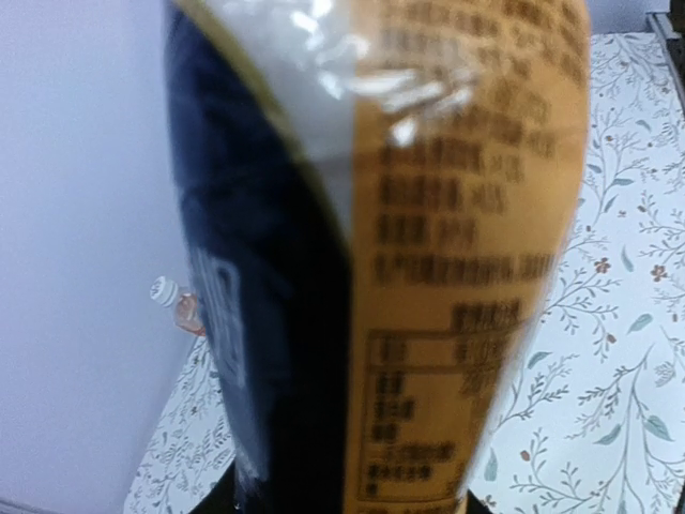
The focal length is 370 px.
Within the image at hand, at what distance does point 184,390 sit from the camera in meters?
0.559

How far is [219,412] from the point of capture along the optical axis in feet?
1.603

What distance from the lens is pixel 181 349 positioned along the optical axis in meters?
0.612

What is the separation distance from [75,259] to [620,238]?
72.1 cm

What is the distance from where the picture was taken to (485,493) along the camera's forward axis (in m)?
0.260

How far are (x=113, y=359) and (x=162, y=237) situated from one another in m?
0.227

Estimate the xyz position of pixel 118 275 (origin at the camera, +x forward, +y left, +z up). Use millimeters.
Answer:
(520, 360, -38)

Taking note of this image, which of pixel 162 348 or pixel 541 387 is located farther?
pixel 162 348

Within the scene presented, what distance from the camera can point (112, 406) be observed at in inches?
20.03

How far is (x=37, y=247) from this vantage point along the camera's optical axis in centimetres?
41.7

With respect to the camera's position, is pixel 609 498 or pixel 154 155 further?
pixel 154 155

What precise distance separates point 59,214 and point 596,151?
2.472ft

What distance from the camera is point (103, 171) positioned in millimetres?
488

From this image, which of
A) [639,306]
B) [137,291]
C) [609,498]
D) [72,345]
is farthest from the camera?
[137,291]

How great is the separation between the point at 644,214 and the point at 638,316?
119 millimetres

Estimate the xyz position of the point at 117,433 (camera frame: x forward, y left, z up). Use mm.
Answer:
(511, 394, -320)

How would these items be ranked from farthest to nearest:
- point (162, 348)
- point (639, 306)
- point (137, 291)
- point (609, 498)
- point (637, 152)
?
point (162, 348) > point (137, 291) > point (637, 152) > point (639, 306) > point (609, 498)

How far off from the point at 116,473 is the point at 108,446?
0.209 ft

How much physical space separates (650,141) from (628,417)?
1.076 feet

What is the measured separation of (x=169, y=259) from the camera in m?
0.590

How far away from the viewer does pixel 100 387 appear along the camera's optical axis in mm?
494

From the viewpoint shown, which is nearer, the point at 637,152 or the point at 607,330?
the point at 607,330

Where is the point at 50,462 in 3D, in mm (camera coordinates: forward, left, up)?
(411, 487, -354)
